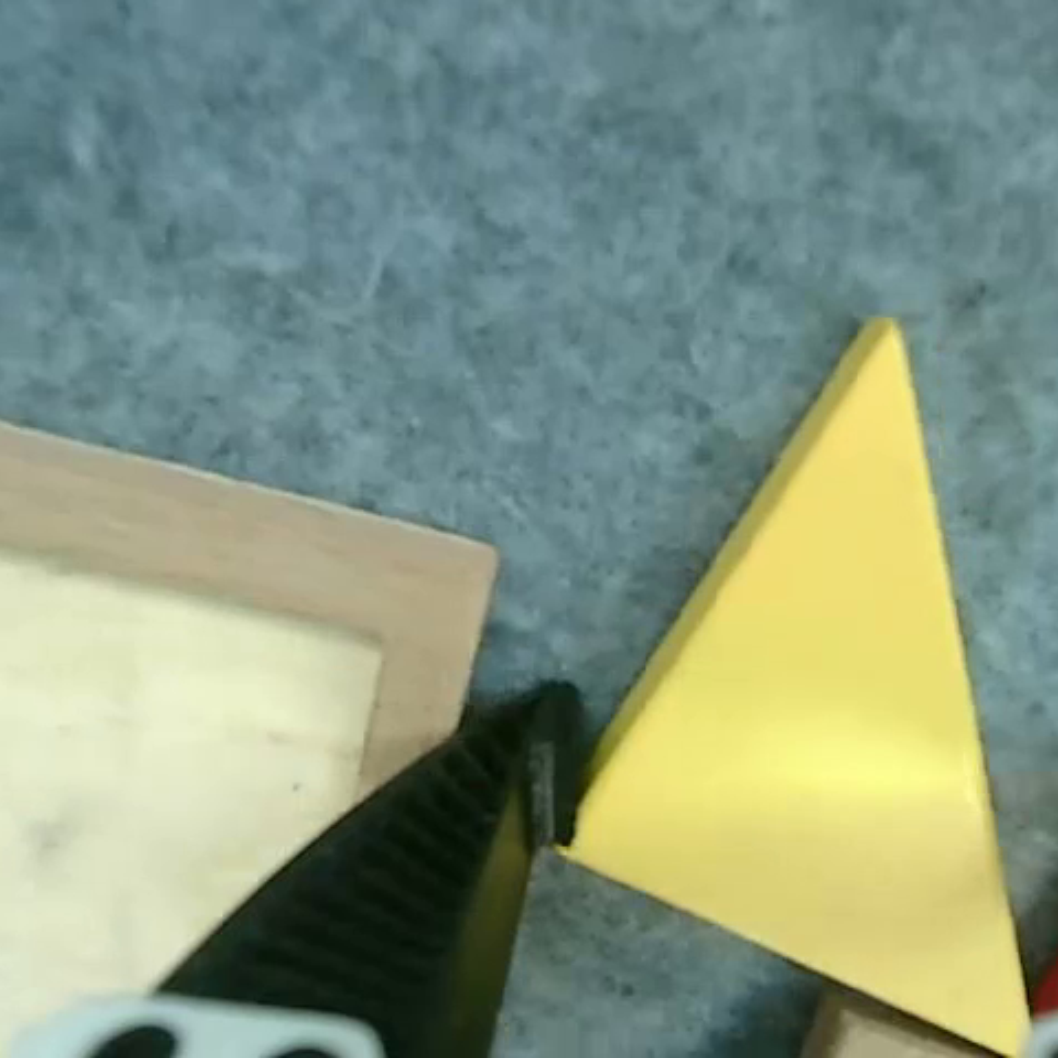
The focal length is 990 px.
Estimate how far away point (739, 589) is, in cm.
10.0
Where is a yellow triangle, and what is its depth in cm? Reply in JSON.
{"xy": [829, 684], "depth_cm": 10.3}
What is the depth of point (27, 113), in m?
0.093
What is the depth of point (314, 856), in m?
0.091
